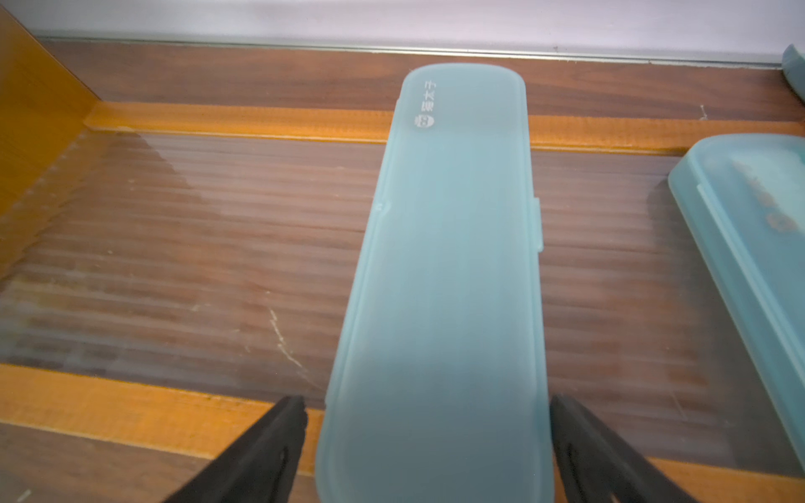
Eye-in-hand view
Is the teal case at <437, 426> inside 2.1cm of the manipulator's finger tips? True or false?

true

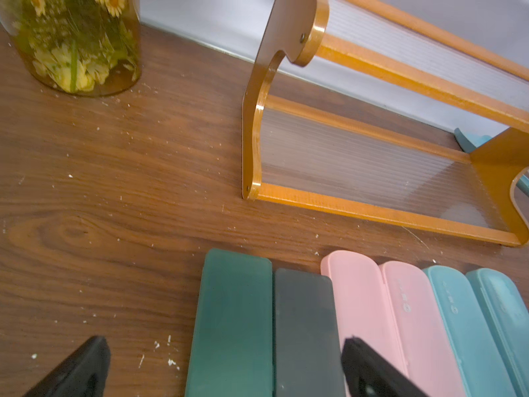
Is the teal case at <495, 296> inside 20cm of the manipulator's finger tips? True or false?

false

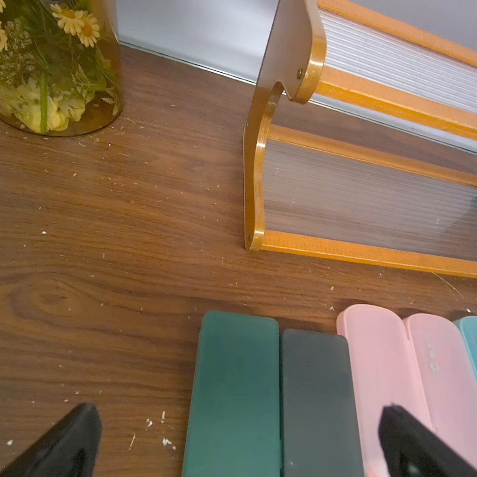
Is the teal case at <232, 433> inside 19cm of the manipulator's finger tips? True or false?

true

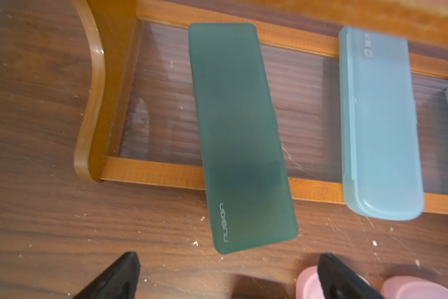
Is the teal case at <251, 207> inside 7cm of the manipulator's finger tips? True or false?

true

